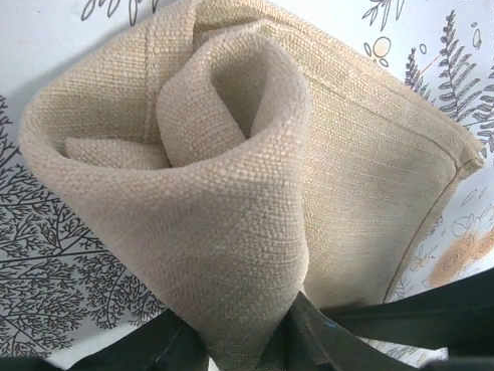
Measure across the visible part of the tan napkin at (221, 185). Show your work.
True span: about 9.3 cm
Edges: (139, 276), (347, 47)
Span in pixels = sqrt((347 - 139)^2 + (276 - 47)^2) = 309 px
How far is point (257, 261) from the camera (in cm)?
9.9
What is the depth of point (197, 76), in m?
0.094
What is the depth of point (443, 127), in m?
0.170
